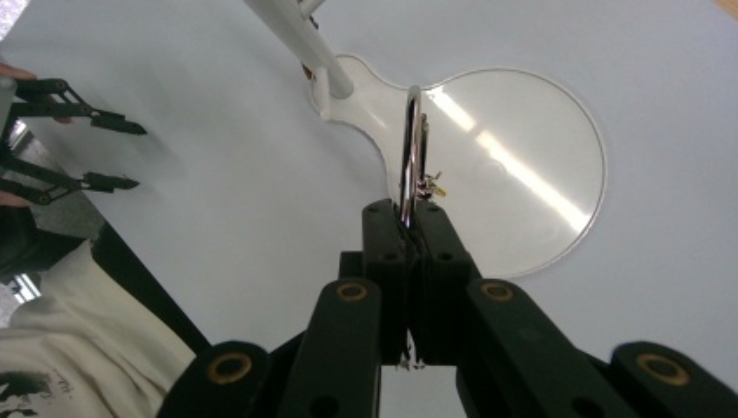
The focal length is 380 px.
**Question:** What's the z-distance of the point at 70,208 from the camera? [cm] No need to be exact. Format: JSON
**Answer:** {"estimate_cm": 109}

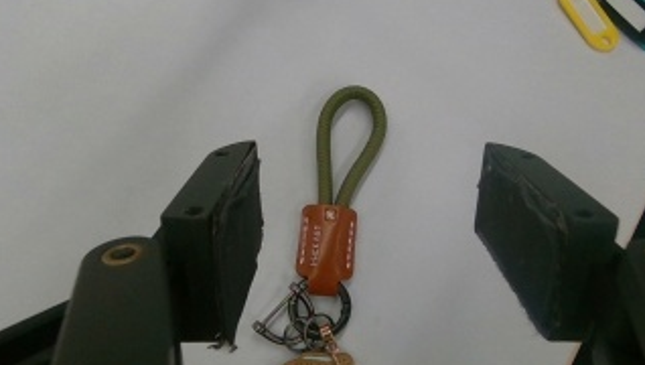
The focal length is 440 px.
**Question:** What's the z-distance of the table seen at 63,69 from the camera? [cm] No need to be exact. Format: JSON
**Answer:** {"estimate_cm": 22}

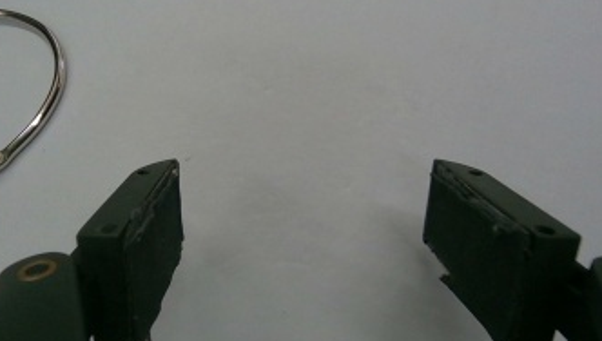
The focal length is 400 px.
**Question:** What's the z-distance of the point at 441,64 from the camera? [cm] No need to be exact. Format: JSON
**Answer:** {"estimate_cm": 15}

